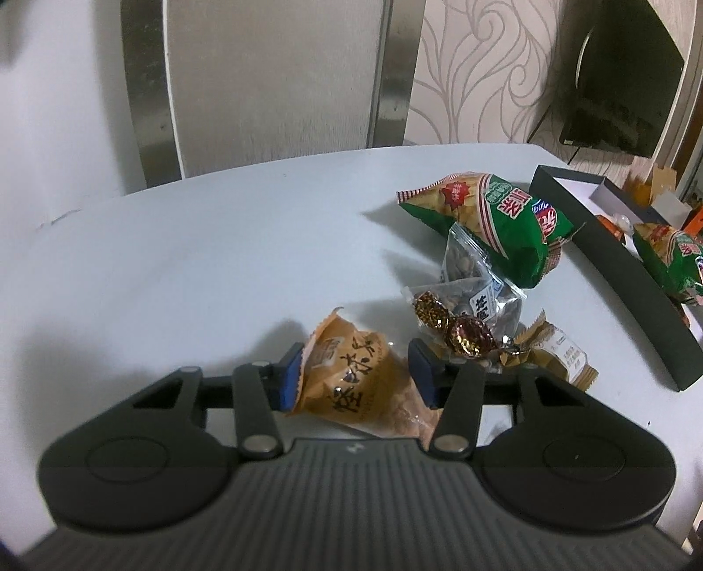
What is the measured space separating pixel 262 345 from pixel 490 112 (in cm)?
62.1

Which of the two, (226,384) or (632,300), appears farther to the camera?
(632,300)

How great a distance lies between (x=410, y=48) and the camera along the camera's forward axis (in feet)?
1.18

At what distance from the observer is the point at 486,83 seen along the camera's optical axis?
50.6cm

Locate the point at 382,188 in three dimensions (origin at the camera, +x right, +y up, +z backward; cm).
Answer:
(2.7, 8.6, -31.1)

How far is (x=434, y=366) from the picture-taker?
4.23 inches

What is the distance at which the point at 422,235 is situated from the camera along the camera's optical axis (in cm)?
26.4

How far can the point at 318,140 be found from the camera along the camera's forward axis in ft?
1.40

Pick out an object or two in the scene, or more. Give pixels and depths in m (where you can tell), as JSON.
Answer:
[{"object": "brown packet", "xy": [556, 354], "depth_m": 0.154}, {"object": "clear nut pouch", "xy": [479, 281]}, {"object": "white tabletop", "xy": [198, 264], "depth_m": 0.217}, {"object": "green chip bag", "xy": [497, 220], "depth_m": 0.210}, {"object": "dark box", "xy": [615, 281], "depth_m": 0.241}, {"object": "orange snack packet", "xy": [358, 387], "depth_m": 0.129}]

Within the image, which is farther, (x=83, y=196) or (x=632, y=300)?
(x=83, y=196)

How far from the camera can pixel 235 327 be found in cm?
18.5

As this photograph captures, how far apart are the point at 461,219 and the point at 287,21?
30.9 centimetres

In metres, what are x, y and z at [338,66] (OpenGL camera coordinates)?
(-0.021, 0.270, -0.360)

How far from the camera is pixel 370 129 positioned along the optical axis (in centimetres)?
44.3

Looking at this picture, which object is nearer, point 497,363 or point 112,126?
point 497,363

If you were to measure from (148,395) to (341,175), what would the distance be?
28.6cm

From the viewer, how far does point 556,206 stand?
304mm

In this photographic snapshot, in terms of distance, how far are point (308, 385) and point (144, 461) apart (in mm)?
82
